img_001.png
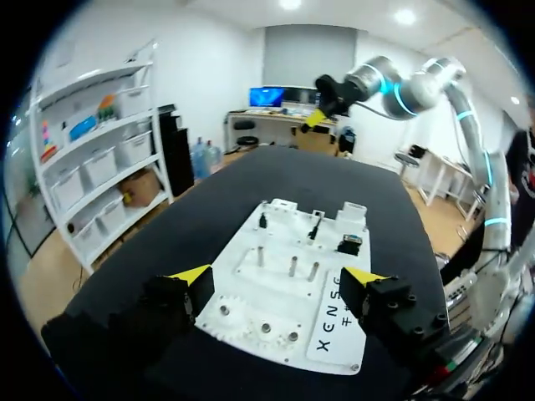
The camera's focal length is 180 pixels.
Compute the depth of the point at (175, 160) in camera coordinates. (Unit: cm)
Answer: 150.0
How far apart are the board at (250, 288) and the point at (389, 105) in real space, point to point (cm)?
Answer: 54.3
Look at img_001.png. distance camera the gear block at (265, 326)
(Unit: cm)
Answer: 15.0
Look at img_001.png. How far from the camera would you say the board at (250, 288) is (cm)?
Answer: 22.7
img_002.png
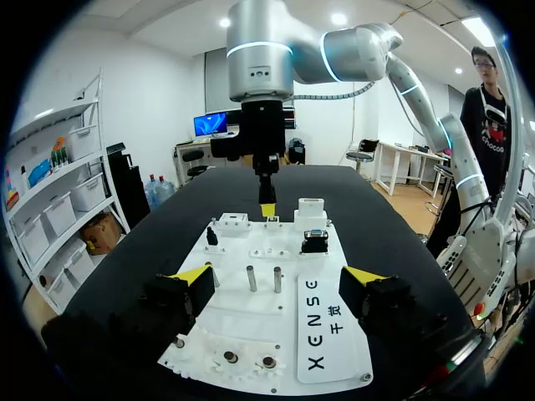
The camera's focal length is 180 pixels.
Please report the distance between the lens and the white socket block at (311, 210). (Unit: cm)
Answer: 30.7
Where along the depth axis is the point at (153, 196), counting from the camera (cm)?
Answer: 160.6
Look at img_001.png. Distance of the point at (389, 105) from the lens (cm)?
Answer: 35.6
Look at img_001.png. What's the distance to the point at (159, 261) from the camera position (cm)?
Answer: 25.2
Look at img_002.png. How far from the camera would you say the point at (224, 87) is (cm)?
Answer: 266.5
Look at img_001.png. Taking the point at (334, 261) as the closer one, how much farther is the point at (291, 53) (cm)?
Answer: 204.8
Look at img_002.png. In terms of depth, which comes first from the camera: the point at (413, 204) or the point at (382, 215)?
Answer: point at (382, 215)
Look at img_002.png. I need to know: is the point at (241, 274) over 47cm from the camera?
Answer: No
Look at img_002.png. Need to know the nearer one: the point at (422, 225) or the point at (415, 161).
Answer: point at (422, 225)
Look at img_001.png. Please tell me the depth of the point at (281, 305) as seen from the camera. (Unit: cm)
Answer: 20.8
